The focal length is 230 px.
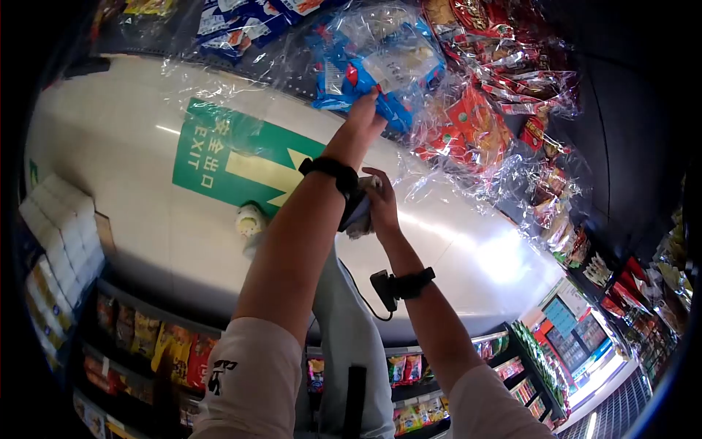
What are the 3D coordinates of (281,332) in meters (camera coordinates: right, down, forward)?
(-0.061, 0.091, 0.154)

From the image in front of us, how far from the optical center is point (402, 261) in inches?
13.72

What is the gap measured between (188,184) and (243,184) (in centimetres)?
20.7

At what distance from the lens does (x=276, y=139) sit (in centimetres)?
61.2

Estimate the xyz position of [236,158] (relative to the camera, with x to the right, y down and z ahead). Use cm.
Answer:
(-36.6, -17.8, 59.0)

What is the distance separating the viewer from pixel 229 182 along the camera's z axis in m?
0.640

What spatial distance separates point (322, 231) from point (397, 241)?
151 millimetres

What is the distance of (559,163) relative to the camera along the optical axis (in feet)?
2.107

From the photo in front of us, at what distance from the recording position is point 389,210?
350 millimetres

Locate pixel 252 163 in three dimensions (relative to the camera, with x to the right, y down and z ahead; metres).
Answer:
(-0.310, -0.159, 0.595)

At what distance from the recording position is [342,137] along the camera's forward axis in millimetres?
292

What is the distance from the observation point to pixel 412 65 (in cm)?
31.2

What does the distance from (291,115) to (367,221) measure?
394 millimetres

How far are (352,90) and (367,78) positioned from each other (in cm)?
3.5

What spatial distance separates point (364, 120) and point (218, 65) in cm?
34.7

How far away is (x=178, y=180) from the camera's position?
1.849 feet

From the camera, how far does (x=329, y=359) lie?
38.7 cm
